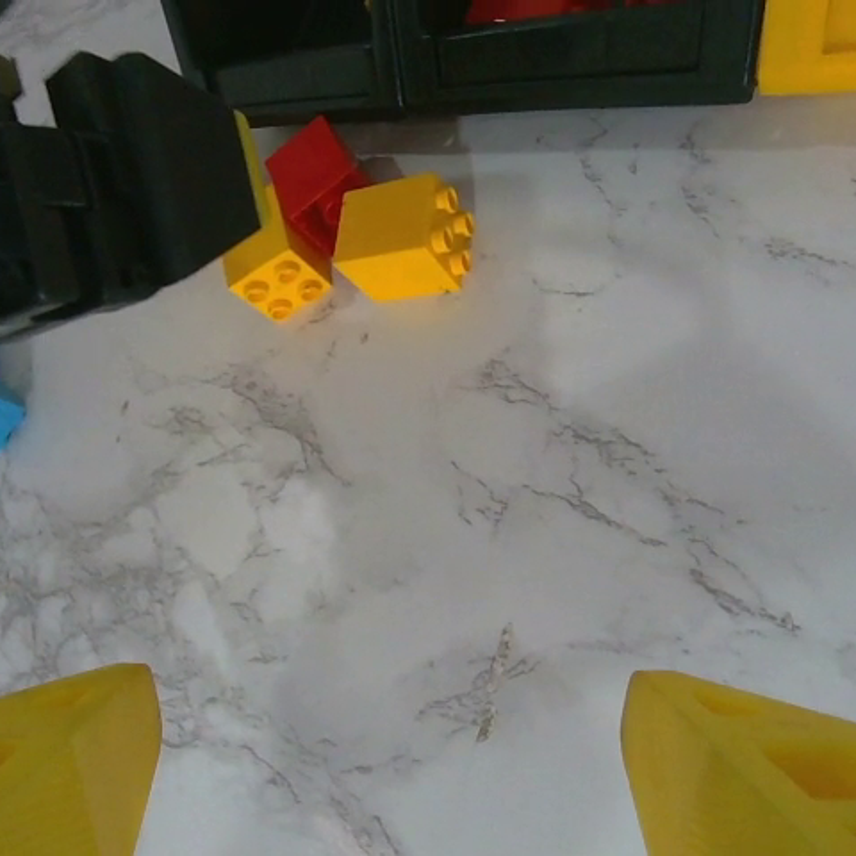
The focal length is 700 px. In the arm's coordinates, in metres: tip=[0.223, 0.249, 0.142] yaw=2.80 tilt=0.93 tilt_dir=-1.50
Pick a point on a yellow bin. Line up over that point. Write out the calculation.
Yellow bin: pixel (824, 45)
Going straight down, the gripper lands at: (613, 716)
Gap right in the picture: about 0.086 m
Gap up in the picture: about 0.166 m
Picture right, in the arm's axes = (cos(yaw), sin(yaw)) = (cos(2.80), sin(2.80)) = (-0.942, 0.335)
Picture up, in the arm's axes = (-sin(yaw), cos(yaw)) = (-0.335, -0.942)
Move = gap right * picture right + gap up * picture up = 0.086 * (-0.942, 0.335) + 0.166 * (-0.335, -0.942) = (-0.137, -0.128) m
Target = tip + move = (0.223, 0.249) + (-0.137, -0.128) = (0.086, 0.121) m
Length of the move = sqrt((-0.137)^2 + (-0.128)^2) = 0.187 m
Lined up before moving (within 0.02 m)? 0.187 >= 0.02, so no
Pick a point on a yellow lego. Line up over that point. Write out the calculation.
Yellow lego: pixel (405, 230)
Going straight down, the gripper lands at: (613, 716)
Gap right in the picture: about -0.045 m
Gap up in the picture: about 0.158 m
Picture right, in the arm's axes = (cos(yaw), sin(yaw)) = (cos(2.80), sin(2.80)) = (-0.942, 0.335)
Picture up, in the arm's axes = (-sin(yaw), cos(yaw)) = (-0.335, -0.942)
Move = gap right * picture right + gap up * picture up = -0.045 * (-0.942, 0.335) + 0.158 * (-0.335, -0.942) = (-0.011, -0.164) m
Target = tip + move = (0.223, 0.249) + (-0.011, -0.164) = (0.212, 0.085) m
Length of the move = sqrt((-0.011)^2 + (-0.164)^2) = 0.164 m
Lined up before moving (within 0.02 m)? 0.164 >= 0.02, so no
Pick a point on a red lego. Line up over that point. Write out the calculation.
Red lego: pixel (312, 168)
Going straight down, the gripper lands at: (613, 716)
Gap right in the picture: about -0.085 m
Gap up in the picture: about 0.204 m
Picture right, in the arm's axes = (cos(yaw), sin(yaw)) = (cos(2.80), sin(2.80)) = (-0.942, 0.335)
Picture up, in the arm's axes = (-sin(yaw), cos(yaw)) = (-0.335, -0.942)
Move = gap right * picture right + gap up * picture up = -0.085 * (-0.942, 0.335) + 0.204 * (-0.335, -0.942) = (0.012, -0.221) m
Target = tip + move = (0.223, 0.249) + (0.012, -0.221) = (0.235, 0.028) m
Length of the move = sqrt(0.012^2 + (-0.221)^2) = 0.221 m
Lined up before moving (within 0.02 m)? 0.221 >= 0.02, so no
